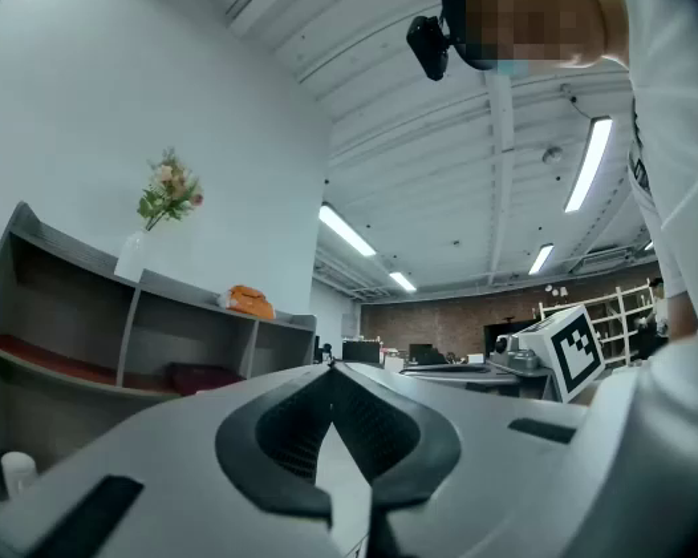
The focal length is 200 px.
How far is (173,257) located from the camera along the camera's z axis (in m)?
0.453

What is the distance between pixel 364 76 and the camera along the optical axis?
1091 millimetres

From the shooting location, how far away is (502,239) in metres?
2.931

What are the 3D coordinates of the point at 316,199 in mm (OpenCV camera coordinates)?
(-189, -467, 1113)

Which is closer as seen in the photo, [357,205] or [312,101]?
[312,101]

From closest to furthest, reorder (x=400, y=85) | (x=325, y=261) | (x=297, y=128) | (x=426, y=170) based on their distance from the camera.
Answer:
1. (x=297, y=128)
2. (x=400, y=85)
3. (x=426, y=170)
4. (x=325, y=261)

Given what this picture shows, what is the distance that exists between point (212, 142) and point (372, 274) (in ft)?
13.894

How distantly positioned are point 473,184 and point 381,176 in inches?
44.79

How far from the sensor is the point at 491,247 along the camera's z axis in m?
3.368

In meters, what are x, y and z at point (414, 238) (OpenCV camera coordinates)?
(1.107, -0.667, 3.247)

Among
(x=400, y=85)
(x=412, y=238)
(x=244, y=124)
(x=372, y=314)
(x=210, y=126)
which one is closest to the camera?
(x=210, y=126)

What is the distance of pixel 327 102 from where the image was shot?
130.2cm

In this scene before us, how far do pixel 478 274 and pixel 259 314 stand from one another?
16.677ft

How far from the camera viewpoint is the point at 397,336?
5.196 metres

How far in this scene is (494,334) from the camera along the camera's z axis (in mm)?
4285

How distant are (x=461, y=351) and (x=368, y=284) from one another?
285.4 cm

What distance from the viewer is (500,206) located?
7.196 feet

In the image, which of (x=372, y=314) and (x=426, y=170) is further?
(x=372, y=314)

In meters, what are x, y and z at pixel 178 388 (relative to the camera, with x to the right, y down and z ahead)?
(-0.371, 0.254, 0.331)

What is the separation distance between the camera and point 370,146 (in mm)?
1730

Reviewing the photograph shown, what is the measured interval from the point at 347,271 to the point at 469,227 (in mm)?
2451

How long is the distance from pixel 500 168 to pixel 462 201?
0.707 metres

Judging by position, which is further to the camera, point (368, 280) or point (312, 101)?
point (368, 280)
